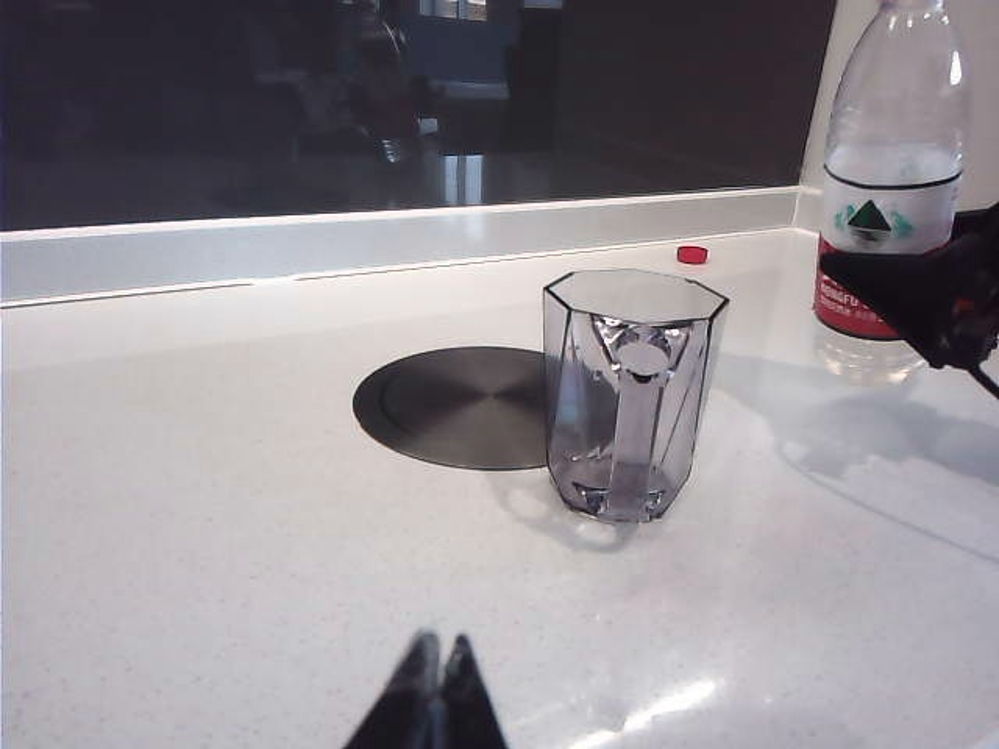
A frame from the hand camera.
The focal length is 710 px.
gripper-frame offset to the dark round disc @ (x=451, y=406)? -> 31 mm left / 148 mm down / 307 mm forward
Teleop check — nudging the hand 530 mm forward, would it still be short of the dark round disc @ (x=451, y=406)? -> no
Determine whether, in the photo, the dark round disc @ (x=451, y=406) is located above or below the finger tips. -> above
